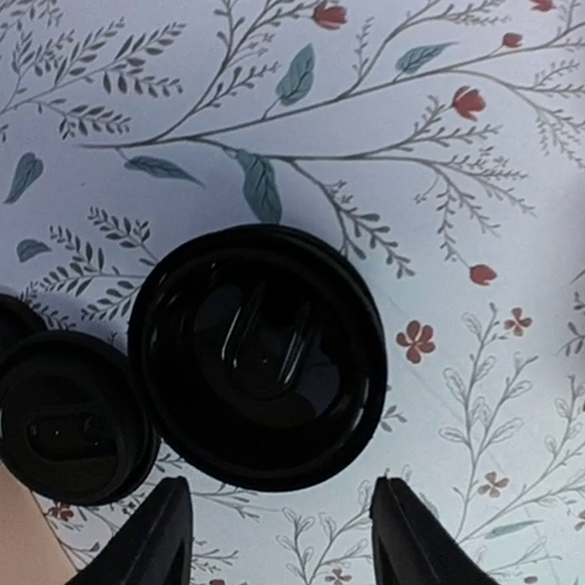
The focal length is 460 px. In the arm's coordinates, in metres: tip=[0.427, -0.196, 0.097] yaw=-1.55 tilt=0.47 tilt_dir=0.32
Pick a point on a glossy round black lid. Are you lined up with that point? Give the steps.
Glossy round black lid: pixel (258, 355)
Spot straight below the gripper: (309, 417)
Gap right in the image ≈ -0.019 m
Gap up in the image ≈ 0.022 m
Image right, in the arm's axes = (cos(yaw), sin(yaw)) = (cos(-1.55), sin(-1.55)) = (0.021, -1.000)
Image up, in the arm's axes = (-sin(yaw), cos(yaw)) = (1.000, 0.021)
Move = gap right × image right + gap up × image up = -0.019 × (0.021, -1.000) + 0.022 × (1.000, 0.021) = (0.022, 0.019) m
Target = tip + move = (0.427, -0.196) + (0.022, 0.019) = (0.449, -0.177) m
Distance to move = √(0.022² + 0.019²) = 0.029 m
Lined up (within 0.02 m)? 0.029 ≥ 0.02, so no
